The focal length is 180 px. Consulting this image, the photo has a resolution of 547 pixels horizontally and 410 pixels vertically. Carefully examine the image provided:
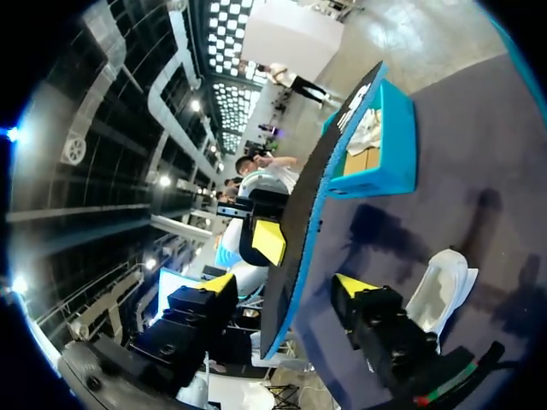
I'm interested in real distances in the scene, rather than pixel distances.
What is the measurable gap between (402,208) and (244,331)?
3.145 meters

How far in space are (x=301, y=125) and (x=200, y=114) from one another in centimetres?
456.7

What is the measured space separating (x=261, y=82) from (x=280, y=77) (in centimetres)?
351.4

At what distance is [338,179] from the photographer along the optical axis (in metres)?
0.461

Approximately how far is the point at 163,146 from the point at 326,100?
17.586 feet

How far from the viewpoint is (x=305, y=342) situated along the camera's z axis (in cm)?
58.7

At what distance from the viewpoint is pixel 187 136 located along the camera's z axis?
601.7 cm

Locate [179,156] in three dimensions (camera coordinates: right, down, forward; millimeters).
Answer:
(-4246, -2123, 6047)

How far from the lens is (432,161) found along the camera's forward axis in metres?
0.309

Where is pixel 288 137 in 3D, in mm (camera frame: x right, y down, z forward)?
(94, -2430, 5734)

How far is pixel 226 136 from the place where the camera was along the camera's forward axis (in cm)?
711.8

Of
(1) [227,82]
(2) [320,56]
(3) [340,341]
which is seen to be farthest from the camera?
(1) [227,82]

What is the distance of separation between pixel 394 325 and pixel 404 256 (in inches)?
14.45

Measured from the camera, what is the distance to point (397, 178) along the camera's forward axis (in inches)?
13.19

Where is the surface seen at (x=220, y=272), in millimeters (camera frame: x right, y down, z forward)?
(-1815, 1743, 4613)

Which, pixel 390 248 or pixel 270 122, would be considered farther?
pixel 270 122

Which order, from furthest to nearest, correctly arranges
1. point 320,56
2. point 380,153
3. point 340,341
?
point 320,56
point 340,341
point 380,153

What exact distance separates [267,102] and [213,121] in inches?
100.20

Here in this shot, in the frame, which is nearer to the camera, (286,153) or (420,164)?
(420,164)

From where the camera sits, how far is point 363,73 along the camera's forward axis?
2.119 metres

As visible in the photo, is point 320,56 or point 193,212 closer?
point 320,56

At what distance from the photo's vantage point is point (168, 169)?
5.618m

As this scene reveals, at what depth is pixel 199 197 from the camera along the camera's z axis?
274.08 inches
